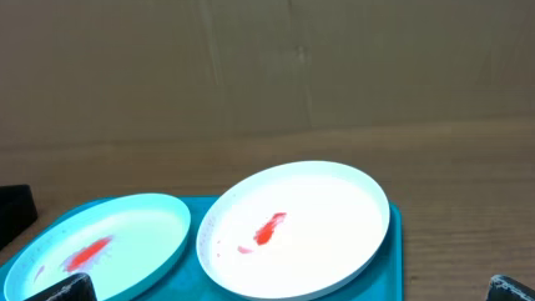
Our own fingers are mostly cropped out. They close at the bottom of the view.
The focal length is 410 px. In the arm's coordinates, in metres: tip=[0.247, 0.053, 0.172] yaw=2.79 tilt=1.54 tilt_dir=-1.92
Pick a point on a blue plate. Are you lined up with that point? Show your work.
Blue plate: pixel (99, 252)
Going straight down, the gripper lands: below the picture
Gap right in the picture ≈ -0.246 m
Gap up in the picture ≈ 0.276 m
Picture right, in the arm's axes = (cos(yaw), sin(yaw)) = (cos(2.79), sin(2.79)) = (-0.939, 0.344)
Picture up, in the arm's axes = (-sin(yaw), cos(yaw)) = (-0.344, -0.939)
Move = gap right × picture right + gap up × picture up = -0.246 × (-0.939, 0.344) + 0.276 × (-0.344, -0.939) = (0.136, -0.344) m
Target = tip + move = (0.247, 0.053) + (0.136, -0.344) = (0.383, -0.291) m
Distance to move = √(0.136² + (-0.344)²) = 0.370 m
Lined up (within 0.02 m)? 0.370 ≥ 0.02, so no
